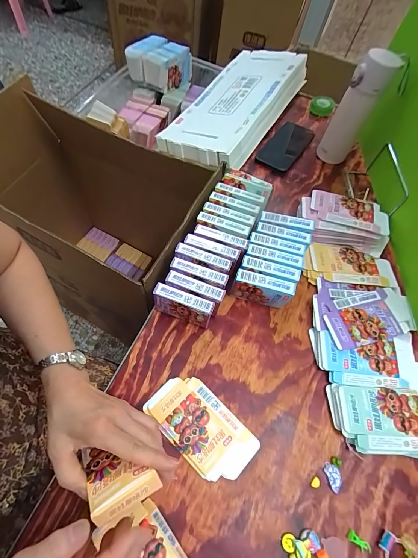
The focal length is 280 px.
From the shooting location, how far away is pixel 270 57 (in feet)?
2.66

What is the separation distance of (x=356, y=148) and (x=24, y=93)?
0.82m

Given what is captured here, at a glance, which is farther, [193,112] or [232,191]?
[193,112]

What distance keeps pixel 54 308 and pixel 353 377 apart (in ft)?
1.46

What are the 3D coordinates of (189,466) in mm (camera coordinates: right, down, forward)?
(-27, 260, 358)

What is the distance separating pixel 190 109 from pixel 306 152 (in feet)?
0.98

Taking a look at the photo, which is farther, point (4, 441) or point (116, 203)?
point (116, 203)

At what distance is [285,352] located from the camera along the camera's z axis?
0.46 meters

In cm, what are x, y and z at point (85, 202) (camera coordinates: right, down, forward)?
(-47.7, -28.6, 105.2)

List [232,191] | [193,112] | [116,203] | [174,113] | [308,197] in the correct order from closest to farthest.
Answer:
[232,191]
[308,197]
[193,112]
[174,113]
[116,203]

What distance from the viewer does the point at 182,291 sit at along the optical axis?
16.44 inches

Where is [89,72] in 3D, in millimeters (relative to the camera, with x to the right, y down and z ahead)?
(-844, -1418, 2006)

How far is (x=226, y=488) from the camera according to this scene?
1.160ft

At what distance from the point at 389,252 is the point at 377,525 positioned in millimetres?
449

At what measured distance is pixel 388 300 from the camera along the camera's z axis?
0.51 m

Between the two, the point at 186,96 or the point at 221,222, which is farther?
the point at 186,96

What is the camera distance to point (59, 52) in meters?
2.08

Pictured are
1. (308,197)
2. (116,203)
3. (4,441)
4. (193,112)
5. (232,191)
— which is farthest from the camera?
(116,203)

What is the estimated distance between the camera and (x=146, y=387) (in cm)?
40.3

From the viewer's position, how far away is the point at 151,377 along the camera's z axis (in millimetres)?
414

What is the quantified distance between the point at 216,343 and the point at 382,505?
311mm

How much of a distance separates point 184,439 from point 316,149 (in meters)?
0.68

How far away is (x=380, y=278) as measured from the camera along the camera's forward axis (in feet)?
1.76
